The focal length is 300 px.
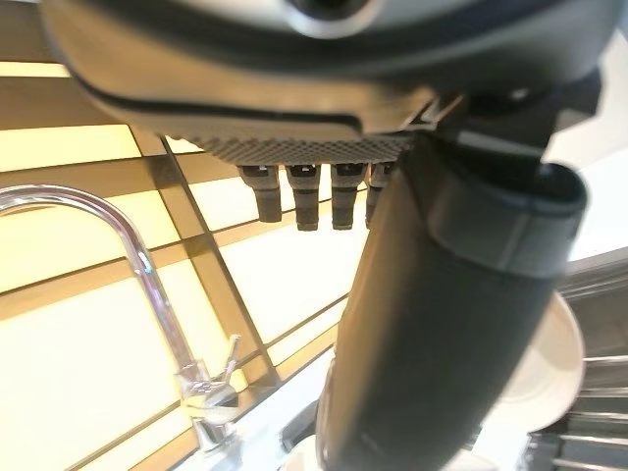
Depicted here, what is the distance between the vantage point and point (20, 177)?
1.262ft

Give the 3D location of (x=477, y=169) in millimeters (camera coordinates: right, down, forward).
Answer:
(25, -14, 51)

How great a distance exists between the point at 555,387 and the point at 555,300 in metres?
0.08

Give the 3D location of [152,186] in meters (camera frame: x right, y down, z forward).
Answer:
(-0.306, -0.111, 0.527)

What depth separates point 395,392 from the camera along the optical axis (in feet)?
0.23

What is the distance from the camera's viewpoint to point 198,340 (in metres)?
0.48

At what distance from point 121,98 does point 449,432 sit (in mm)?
96

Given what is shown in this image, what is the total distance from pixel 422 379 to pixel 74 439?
1.648ft

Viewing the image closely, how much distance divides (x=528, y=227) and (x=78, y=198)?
48.7cm

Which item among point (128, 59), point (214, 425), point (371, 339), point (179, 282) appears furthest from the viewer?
point (179, 282)

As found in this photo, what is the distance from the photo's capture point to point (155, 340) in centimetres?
46.1

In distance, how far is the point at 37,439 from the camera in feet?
1.18

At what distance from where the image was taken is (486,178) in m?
0.05

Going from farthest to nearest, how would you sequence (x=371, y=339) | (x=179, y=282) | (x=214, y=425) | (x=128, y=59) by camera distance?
(x=179, y=282) > (x=214, y=425) > (x=371, y=339) > (x=128, y=59)

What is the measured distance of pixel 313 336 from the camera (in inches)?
23.50

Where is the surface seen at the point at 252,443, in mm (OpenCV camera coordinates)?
(-88, 225, 357)

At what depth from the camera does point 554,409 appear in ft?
0.93

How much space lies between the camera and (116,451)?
1.279ft

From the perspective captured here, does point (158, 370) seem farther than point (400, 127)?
Yes

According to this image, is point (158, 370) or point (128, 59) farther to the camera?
point (158, 370)

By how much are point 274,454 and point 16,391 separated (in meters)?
0.32

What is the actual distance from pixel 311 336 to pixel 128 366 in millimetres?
300
